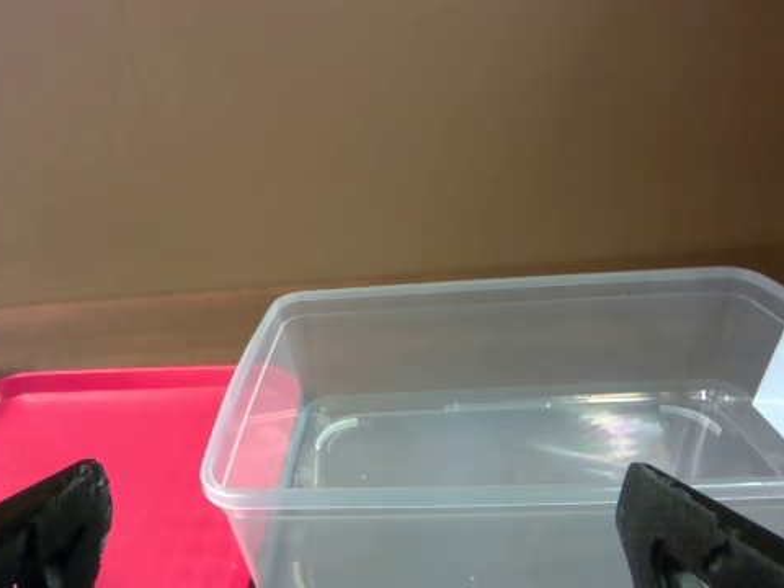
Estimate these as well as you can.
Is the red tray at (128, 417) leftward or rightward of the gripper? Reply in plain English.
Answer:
I'm going with left.
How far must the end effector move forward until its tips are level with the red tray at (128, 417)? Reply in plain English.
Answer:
Around 267 mm forward.
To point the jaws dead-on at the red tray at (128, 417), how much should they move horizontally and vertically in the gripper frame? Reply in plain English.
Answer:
It's 190 mm left and 194 mm down in the gripper's frame.
